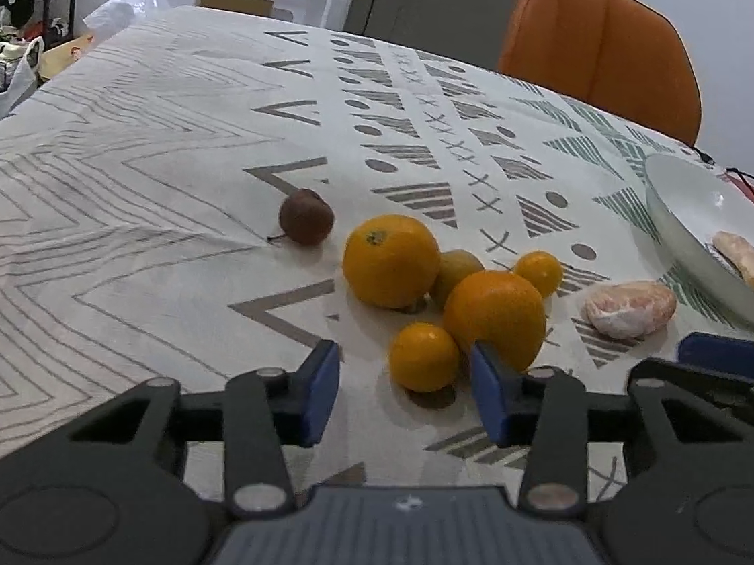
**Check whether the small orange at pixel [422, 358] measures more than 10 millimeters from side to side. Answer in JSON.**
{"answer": true}

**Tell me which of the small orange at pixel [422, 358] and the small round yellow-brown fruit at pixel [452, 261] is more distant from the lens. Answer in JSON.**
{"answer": "small round yellow-brown fruit"}

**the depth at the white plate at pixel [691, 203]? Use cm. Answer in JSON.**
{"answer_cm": 38.8}

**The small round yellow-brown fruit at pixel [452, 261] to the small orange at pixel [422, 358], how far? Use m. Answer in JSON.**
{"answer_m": 0.057}

